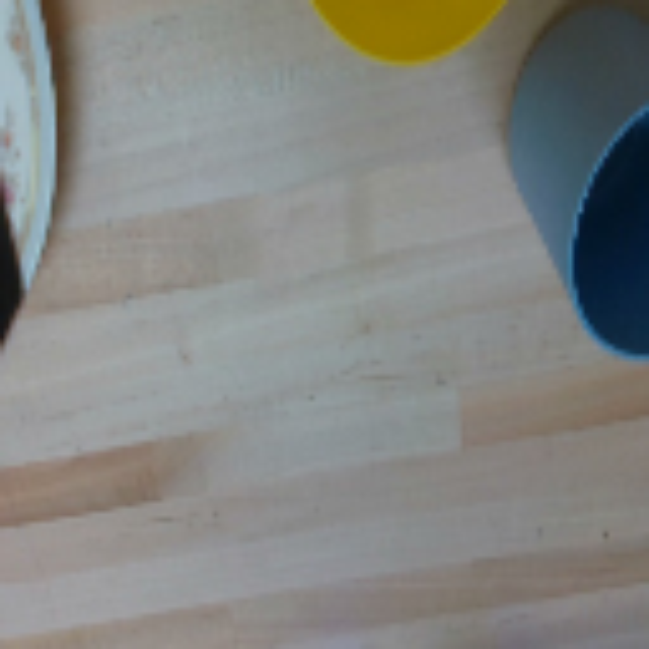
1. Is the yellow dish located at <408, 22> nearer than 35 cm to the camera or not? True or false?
true
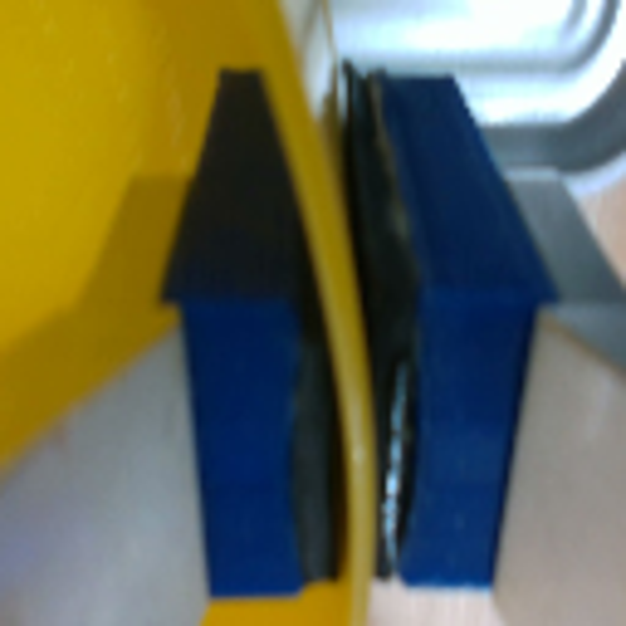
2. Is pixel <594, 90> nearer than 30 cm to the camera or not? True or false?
true
